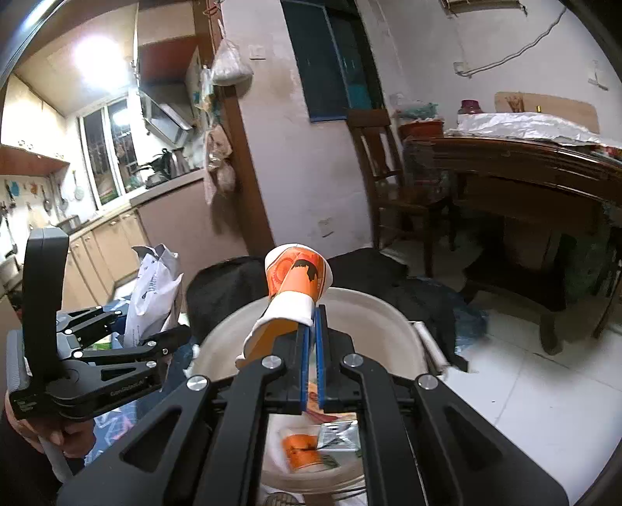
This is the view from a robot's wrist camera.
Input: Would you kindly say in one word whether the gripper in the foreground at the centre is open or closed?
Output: Closed
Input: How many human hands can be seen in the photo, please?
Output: One hand
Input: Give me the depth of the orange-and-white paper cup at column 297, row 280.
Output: ~13.2 cm.
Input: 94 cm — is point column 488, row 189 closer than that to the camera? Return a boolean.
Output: True
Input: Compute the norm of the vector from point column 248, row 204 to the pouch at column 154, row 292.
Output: ~94.8 cm.
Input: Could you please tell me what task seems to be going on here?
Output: Throwing rubbish away
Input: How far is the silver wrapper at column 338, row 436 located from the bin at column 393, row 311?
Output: ~16.0 cm.
